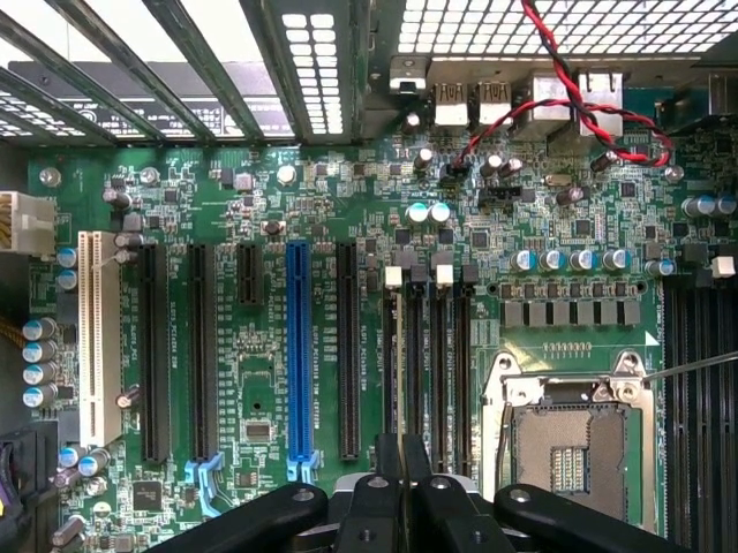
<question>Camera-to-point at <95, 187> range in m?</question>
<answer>0.194</answer>
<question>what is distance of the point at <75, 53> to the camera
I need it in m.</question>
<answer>0.203</answer>
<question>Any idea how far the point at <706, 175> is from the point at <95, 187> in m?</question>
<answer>0.271</answer>
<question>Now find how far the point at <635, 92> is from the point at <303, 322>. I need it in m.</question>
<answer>0.173</answer>
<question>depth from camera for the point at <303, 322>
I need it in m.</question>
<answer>0.195</answer>
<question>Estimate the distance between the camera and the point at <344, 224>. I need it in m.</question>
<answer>0.198</answer>
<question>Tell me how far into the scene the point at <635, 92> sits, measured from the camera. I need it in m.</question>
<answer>0.192</answer>
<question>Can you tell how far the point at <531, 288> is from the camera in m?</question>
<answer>0.199</answer>
